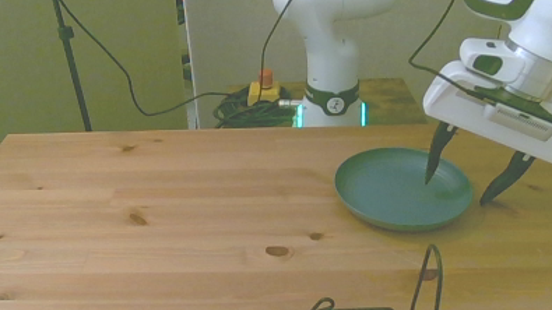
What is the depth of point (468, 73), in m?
0.669
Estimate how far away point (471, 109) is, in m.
0.698
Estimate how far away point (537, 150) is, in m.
0.701
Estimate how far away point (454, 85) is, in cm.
68.8
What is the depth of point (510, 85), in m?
0.653
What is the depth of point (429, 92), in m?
0.705
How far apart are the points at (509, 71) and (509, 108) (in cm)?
6.0
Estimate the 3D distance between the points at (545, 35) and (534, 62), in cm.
3.1
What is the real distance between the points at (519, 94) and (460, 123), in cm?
7.8
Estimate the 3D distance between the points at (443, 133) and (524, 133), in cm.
9.8
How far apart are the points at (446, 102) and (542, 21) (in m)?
0.142
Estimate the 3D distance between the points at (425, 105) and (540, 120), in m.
0.140
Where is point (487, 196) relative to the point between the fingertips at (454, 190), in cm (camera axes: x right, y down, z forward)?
3.9, 0.7, -1.6
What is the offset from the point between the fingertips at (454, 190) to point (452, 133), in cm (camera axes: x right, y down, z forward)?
-2.2, -7.8, -5.0
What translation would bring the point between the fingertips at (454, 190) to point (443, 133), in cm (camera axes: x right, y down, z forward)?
-3.2, -7.9, -4.7
